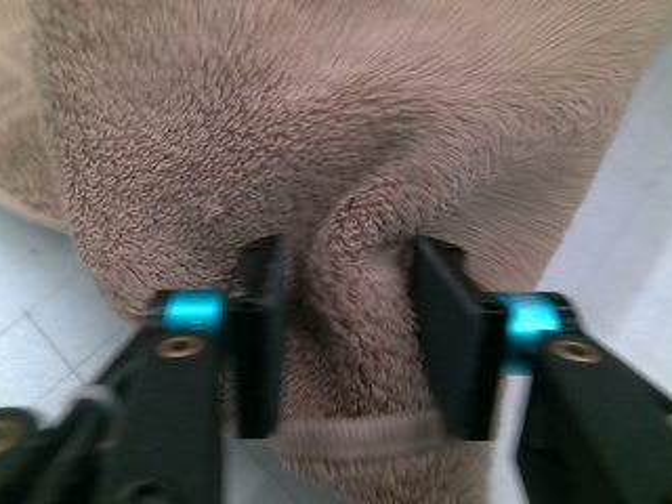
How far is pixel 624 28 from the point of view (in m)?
0.12

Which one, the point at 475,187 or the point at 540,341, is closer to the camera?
the point at 540,341

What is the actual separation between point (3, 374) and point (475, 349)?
0.407 ft

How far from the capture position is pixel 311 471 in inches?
3.52

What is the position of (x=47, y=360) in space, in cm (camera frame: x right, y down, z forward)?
(-8.1, 3.1, 12.2)

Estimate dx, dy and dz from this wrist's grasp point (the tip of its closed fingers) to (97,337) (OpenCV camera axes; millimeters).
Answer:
(-70, 17, 13)

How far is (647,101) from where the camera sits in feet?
0.64

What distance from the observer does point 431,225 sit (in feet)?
0.35

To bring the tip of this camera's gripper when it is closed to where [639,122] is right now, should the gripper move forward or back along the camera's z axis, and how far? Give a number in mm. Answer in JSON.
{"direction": "forward", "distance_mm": 74}

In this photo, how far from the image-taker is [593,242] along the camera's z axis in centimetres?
16.0

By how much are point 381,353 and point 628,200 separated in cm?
12.7

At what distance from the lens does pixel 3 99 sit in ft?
0.52

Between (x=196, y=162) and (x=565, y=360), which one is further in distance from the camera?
(x=196, y=162)

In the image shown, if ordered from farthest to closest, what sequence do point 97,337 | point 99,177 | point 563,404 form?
point 97,337 > point 99,177 > point 563,404

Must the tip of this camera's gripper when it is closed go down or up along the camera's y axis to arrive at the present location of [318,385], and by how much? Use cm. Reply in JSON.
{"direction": "down", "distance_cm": 2.0}

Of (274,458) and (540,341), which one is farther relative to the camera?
(274,458)

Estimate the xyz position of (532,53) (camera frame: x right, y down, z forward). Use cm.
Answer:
(4.7, -4.7, 11.1)

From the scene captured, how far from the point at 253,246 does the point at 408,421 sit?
0.158 ft

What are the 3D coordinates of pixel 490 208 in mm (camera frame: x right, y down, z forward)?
(38, -11, 114)

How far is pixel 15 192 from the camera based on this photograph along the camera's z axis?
0.459 feet

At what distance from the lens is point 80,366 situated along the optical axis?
12.3 centimetres

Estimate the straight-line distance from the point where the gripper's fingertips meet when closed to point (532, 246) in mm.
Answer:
51

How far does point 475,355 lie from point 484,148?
47 mm

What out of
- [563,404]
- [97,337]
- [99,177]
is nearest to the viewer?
[563,404]

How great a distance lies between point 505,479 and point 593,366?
1.77 inches

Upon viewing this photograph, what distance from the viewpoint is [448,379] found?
0.09 metres
